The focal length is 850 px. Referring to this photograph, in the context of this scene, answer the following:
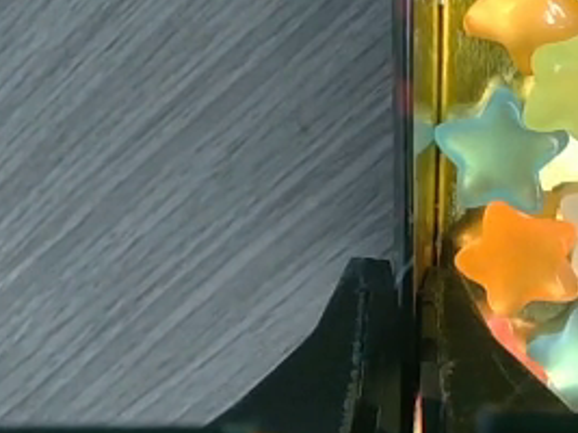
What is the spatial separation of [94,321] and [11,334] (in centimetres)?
1.9

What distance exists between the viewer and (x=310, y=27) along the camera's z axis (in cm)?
14.9

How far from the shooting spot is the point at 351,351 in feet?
0.327

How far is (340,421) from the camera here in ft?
0.262

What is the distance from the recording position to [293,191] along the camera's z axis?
0.527 ft

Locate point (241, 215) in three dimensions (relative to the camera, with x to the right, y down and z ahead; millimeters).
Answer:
(-9, 0, 165)

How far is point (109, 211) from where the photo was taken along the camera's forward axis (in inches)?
6.81

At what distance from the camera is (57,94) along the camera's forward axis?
167 millimetres

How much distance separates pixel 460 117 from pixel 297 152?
0.035 meters

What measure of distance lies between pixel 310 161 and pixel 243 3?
31mm

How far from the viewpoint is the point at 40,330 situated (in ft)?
0.614

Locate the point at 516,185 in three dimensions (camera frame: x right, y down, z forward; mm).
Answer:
(37, -5, 134)

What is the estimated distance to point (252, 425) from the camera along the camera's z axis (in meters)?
0.081

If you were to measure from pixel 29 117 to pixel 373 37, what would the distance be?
6.9 cm

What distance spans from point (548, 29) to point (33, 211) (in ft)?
0.351

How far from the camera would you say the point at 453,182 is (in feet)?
0.450

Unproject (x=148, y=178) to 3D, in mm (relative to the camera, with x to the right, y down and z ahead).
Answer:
(-26, -7, 168)

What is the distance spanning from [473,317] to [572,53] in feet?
0.148
